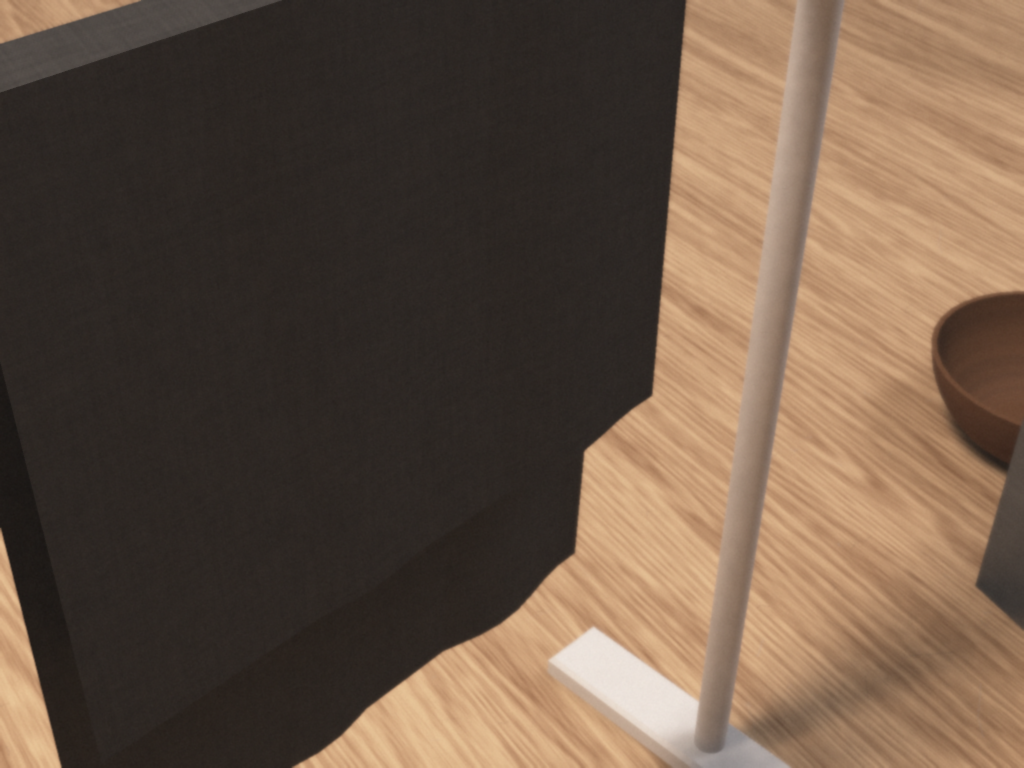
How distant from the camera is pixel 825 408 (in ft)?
2.698

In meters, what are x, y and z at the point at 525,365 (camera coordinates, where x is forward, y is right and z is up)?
(0.376, 0.003, 0.005)

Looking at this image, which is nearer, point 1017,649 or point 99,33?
point 99,33

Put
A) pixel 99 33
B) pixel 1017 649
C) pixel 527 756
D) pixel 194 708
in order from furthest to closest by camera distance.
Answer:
pixel 1017 649 → pixel 527 756 → pixel 194 708 → pixel 99 33

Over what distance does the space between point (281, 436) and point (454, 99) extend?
0.271ft

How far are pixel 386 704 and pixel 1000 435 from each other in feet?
1.110

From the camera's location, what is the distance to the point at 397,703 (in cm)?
64.5

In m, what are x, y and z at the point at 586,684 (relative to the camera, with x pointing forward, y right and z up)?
(0.641, 0.033, -0.132)

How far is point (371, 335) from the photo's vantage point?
32.7 cm

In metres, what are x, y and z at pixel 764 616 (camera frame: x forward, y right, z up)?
(0.692, 0.119, -0.110)

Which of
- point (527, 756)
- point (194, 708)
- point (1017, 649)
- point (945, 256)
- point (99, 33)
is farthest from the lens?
point (945, 256)

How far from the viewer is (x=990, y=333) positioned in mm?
830

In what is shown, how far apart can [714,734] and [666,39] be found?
337 millimetres

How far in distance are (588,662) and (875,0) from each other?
85.3 cm

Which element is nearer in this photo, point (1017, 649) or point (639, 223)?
point (639, 223)

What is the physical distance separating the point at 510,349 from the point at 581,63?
2.91 inches

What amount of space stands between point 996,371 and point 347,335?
59.7cm

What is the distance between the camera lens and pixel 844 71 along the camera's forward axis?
3.880 ft

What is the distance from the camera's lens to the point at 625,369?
0.413m

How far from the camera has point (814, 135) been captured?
1.446 feet

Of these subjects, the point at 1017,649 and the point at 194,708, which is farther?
the point at 1017,649

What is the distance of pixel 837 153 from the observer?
1.069m

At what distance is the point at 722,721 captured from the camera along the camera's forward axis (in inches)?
23.61
